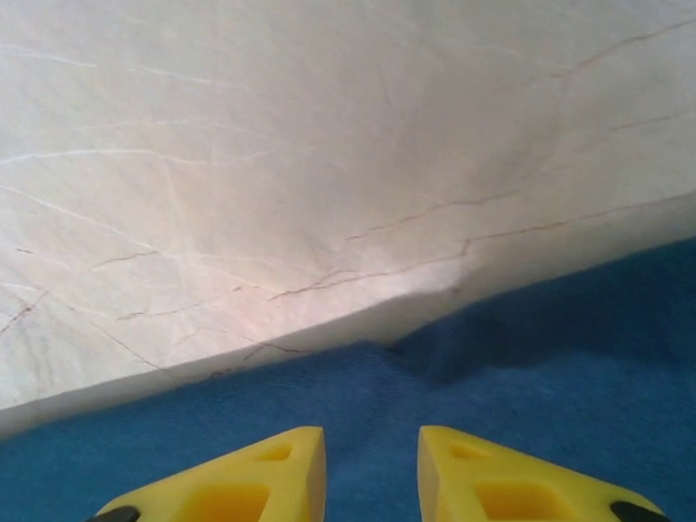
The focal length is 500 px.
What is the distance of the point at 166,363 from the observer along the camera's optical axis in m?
0.149

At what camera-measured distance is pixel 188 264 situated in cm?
12.6

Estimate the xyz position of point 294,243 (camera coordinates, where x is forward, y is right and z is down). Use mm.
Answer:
(113, -12, -4)

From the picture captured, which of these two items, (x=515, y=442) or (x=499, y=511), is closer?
(x=499, y=511)

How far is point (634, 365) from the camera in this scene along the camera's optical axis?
0.313 feet

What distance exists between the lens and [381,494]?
0.425 ft

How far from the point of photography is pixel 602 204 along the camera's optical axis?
0.087 m

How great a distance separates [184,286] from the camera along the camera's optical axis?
0.131m

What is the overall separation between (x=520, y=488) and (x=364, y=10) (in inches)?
3.10

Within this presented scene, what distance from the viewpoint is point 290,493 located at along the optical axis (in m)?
0.067

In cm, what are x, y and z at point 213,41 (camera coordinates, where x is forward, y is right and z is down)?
(9.6, -2.5, -4.2)

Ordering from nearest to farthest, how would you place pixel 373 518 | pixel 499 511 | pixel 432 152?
pixel 499 511 < pixel 432 152 < pixel 373 518

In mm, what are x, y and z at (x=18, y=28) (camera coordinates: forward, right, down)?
(109, -71, -50)

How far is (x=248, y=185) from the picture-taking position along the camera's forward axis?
10.9cm

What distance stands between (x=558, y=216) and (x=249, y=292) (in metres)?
0.073

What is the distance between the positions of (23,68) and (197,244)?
54mm

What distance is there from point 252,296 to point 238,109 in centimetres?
4.6

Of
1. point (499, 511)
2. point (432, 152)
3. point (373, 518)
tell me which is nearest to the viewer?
point (499, 511)

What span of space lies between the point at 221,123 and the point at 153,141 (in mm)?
18

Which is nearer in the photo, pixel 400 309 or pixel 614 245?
pixel 614 245

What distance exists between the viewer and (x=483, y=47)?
81 mm
